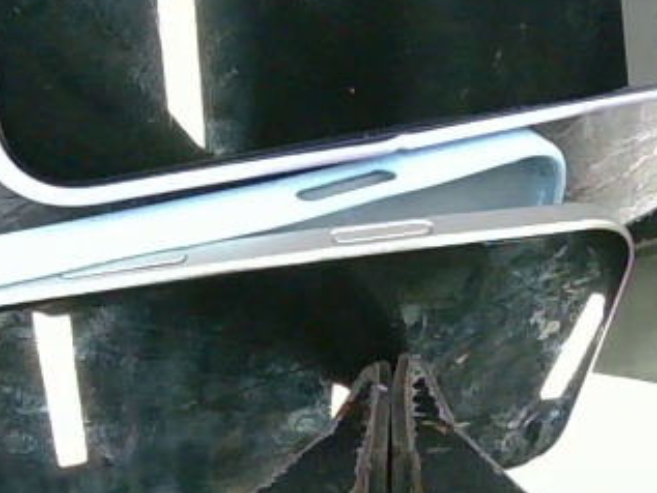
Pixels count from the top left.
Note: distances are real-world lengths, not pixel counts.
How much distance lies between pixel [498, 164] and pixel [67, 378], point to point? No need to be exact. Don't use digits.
Nine centimetres

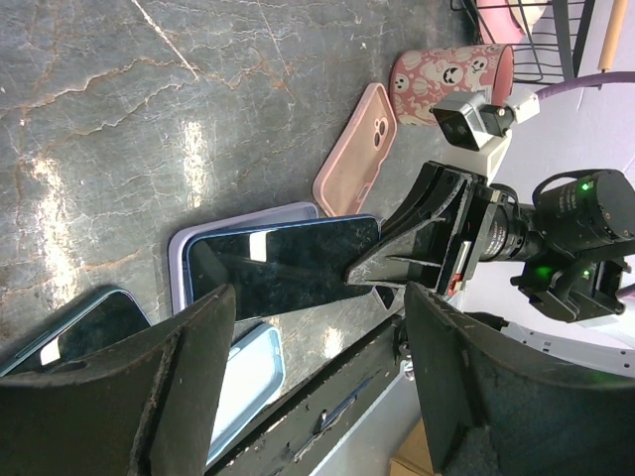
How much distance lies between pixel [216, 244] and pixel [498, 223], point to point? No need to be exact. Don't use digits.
Twenty-three centimetres

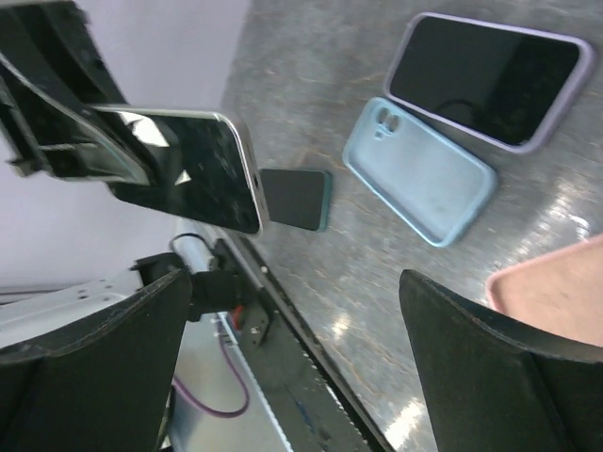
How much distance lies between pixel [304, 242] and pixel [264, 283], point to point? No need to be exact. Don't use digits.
Eleven centimetres

